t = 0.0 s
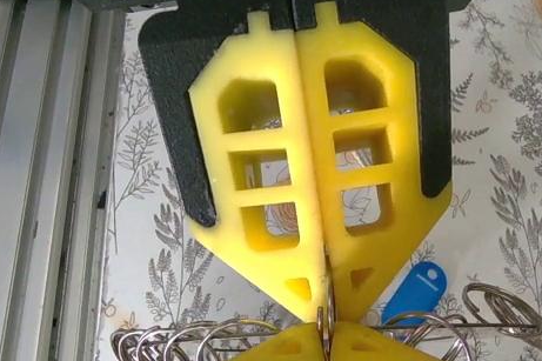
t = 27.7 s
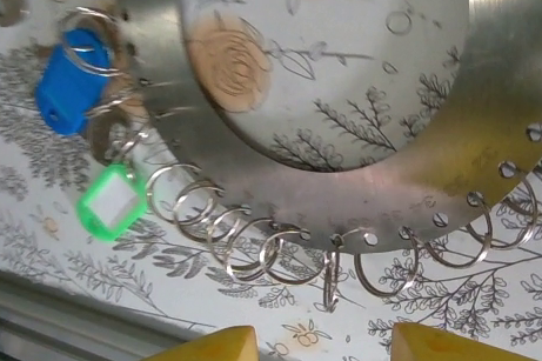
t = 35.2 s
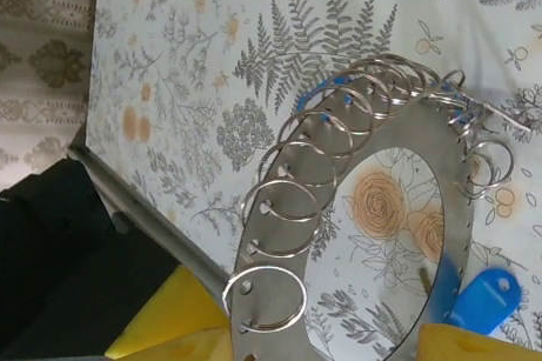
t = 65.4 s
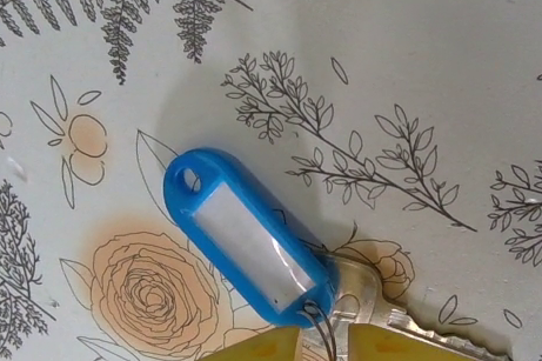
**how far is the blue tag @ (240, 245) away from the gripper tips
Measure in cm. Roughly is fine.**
Approximately 3 cm.

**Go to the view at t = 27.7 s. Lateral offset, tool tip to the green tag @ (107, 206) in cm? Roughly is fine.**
9 cm left.

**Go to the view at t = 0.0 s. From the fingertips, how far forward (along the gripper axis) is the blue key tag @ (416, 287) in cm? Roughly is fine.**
Approximately 13 cm.

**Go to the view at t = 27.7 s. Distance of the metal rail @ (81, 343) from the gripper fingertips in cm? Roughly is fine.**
Approximately 20 cm.

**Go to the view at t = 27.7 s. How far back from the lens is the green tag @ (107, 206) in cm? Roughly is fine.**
Approximately 19 cm.

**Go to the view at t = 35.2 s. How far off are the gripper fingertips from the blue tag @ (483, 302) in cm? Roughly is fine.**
Approximately 14 cm.

